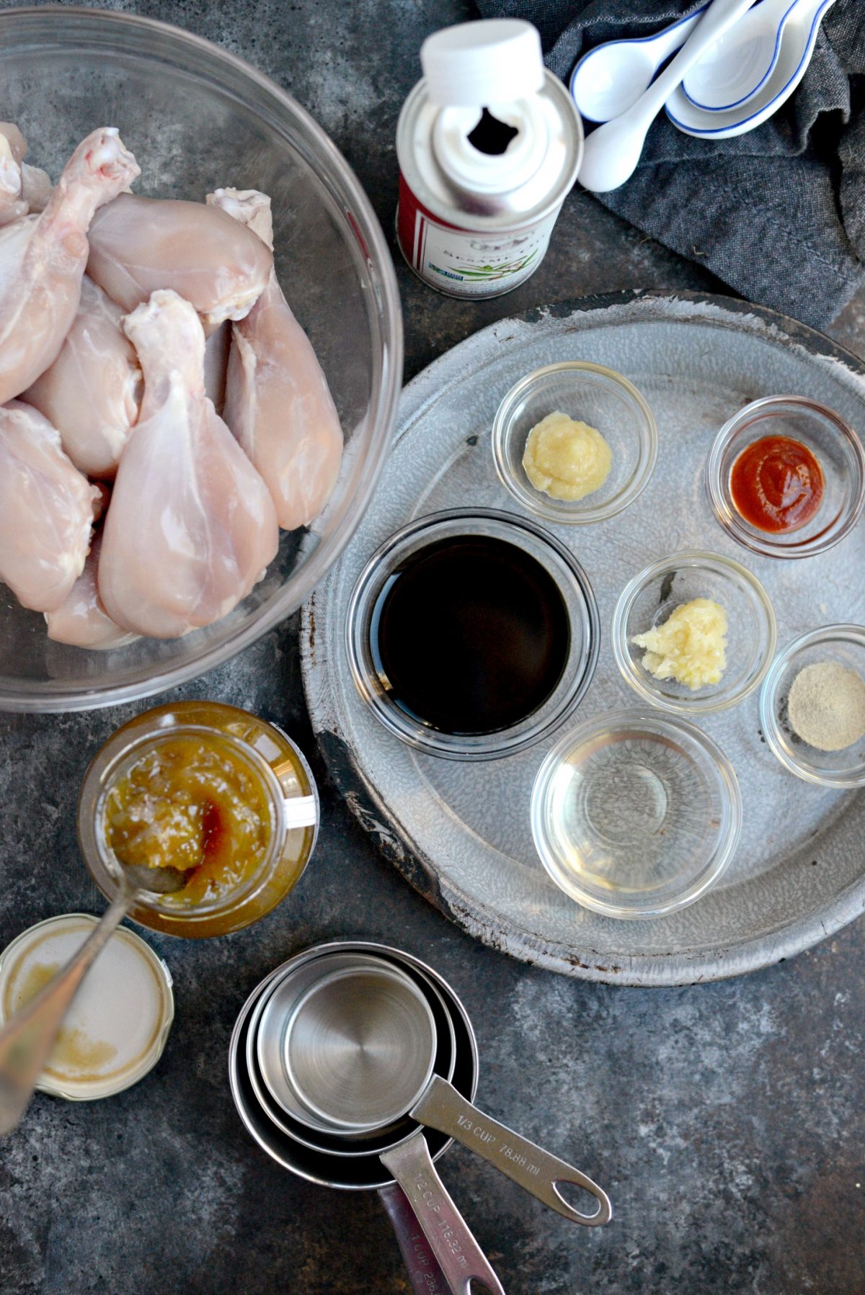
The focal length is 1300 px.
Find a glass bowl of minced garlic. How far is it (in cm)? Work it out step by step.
Location: (694, 634)
Edge pixels: (619, 667), (768, 600)
Span in the image = sqrt((768 - 619)**2 + (667 - 600)**2) = 163 px
Real span ~ 6.2 cm
Depth = focal length * real span / span in the image = 1300 * 6.2 / 163 = 49.4 cm
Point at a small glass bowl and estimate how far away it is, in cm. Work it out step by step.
Location: (373, 606)
Edge pixels: (347, 624), (598, 640)
Span in the image = sqrt((598 - 347)**2 + (640 - 624)**2) = 252 px
Real span ~ 9.5 cm
Depth = focal length * real span / span in the image = 1300 * 9.5 / 252 = 49.0 cm
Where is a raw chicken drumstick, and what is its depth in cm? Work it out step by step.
Location: (179, 493)
Edge pixels: (171, 292), (184, 631)
Span in the image = sqrt((184 - 171)**2 + (631 - 292)**2) = 339 px
Real span ~ 10.7 cm
Depth = focal length * real span / span in the image = 1300 * 10.7 / 339 = 41.0 cm
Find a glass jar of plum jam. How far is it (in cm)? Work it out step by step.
Location: (200, 814)
Edge pixels: (89, 772), (309, 858)
Span in the image = sqrt((309 - 89)**2 + (858 - 772)**2) = 236 px
Real span ~ 8.5 cm
Depth = focal length * real span / span in the image = 1300 * 8.5 / 236 = 46.8 cm
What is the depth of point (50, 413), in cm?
40.8
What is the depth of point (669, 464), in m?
0.495
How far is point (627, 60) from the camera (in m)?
0.476
